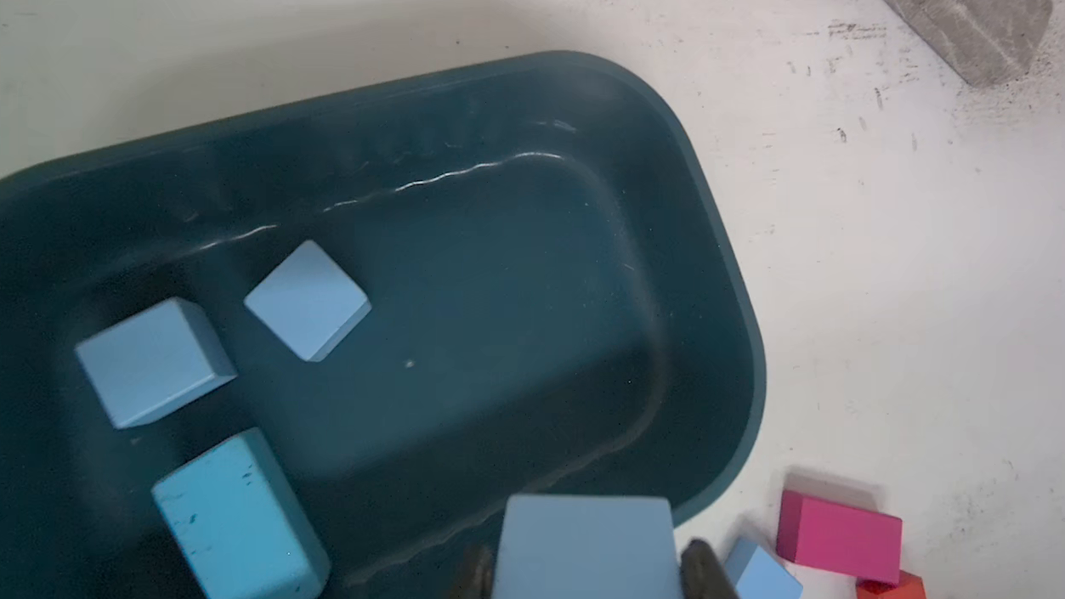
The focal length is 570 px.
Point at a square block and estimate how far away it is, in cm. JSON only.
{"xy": [307, 301], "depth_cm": 20.3}
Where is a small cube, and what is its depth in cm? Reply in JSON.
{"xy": [766, 587], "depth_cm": 25.5}
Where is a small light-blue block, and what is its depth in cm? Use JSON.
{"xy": [228, 502], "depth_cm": 18.7}
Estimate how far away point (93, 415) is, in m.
0.20
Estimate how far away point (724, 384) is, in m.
0.23
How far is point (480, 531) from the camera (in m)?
0.23
